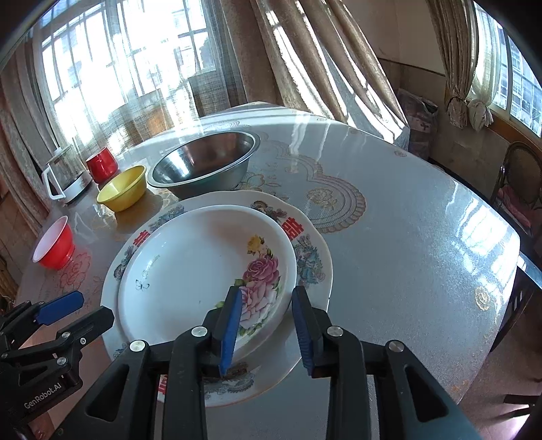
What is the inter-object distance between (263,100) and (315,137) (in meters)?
0.679

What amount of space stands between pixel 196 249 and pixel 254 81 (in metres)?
0.960

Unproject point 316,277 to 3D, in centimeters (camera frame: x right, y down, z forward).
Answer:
(3.3, 2.7, 13.4)

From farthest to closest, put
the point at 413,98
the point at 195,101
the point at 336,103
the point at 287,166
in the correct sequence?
the point at 413,98, the point at 195,101, the point at 336,103, the point at 287,166

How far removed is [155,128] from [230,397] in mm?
1135

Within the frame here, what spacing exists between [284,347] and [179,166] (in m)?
0.311

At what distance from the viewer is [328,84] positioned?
73.0 centimetres

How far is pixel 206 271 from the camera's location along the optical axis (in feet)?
0.584

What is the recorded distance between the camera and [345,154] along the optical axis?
32.1 cm

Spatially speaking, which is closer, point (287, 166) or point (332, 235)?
point (332, 235)

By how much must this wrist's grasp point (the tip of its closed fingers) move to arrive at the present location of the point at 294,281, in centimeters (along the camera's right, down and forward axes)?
(1.7, -0.6, 0.5)

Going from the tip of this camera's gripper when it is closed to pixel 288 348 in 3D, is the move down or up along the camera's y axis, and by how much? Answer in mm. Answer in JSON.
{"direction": "down", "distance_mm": 26}

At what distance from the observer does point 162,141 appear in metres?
0.575

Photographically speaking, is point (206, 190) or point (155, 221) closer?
point (155, 221)

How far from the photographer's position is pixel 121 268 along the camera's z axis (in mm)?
165

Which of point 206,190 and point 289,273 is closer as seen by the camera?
point 289,273

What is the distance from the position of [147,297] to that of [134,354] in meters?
0.114

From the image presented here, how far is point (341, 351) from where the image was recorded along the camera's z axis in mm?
63

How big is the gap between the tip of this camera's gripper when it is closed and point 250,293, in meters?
0.032

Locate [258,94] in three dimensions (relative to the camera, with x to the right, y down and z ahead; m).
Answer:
(-0.038, -0.690, 0.844)

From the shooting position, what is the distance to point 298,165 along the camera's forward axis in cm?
31.2

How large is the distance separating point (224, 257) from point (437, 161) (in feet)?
7.118

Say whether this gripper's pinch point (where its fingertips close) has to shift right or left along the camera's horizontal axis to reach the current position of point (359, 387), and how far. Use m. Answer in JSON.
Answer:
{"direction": "right", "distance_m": 0.027}

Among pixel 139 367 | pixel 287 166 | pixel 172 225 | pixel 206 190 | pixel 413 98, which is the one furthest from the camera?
pixel 413 98

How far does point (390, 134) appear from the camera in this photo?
1.017 meters

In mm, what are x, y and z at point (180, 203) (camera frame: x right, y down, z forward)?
(-96, -36, 215)

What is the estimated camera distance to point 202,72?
0.770 m
